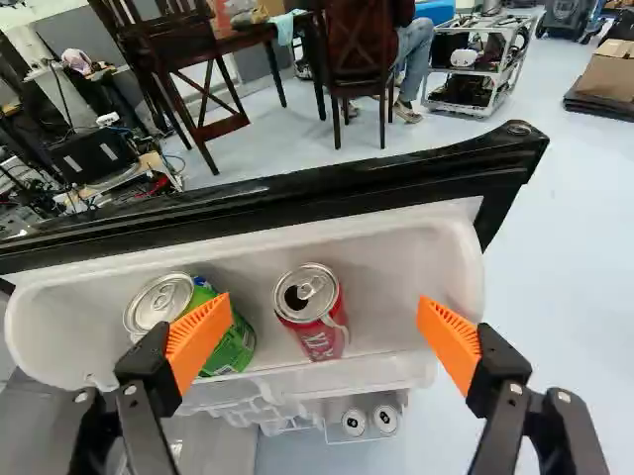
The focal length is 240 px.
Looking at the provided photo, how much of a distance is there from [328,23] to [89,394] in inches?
73.90

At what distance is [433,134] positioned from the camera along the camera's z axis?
1780mm

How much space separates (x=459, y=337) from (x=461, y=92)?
2352 millimetres

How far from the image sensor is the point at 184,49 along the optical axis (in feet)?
4.38

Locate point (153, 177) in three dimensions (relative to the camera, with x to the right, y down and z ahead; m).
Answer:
(-1.028, -0.410, 1.391)

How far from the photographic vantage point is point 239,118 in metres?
1.66

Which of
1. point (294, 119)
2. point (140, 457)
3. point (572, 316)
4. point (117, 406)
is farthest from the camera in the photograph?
point (294, 119)

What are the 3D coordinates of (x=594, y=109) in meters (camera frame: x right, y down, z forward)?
(1.923, -0.989, 1.616)

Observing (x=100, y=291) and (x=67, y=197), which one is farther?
(x=67, y=197)

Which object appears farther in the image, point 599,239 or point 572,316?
point 599,239

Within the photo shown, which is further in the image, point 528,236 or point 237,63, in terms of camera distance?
point 237,63

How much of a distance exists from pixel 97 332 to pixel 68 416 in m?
0.19

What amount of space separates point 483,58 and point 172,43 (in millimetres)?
1990

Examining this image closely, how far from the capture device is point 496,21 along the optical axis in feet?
5.03

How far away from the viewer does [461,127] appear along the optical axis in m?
1.78

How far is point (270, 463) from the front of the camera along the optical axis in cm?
67.3

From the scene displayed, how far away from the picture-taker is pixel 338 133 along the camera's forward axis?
1758 mm

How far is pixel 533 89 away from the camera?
2.03 metres

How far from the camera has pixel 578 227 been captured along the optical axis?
3.520 feet

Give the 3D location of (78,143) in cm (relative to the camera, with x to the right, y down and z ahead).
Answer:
(-115.7, -48.1, 107.0)

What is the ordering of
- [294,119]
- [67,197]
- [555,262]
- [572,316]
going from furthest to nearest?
[294,119], [67,197], [555,262], [572,316]

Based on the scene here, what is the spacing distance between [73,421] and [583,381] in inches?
44.59

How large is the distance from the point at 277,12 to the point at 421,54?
3.661 ft
